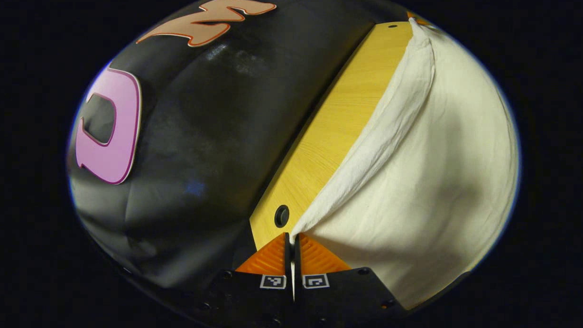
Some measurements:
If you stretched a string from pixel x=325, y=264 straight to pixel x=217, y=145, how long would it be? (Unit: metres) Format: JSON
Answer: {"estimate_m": 0.285}
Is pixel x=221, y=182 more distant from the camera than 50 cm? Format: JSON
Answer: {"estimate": false}
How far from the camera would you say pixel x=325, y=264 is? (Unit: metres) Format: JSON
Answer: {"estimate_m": 0.078}
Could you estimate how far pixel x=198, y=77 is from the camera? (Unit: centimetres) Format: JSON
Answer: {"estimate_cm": 19.9}
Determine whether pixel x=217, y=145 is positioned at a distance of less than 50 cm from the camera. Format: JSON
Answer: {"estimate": true}
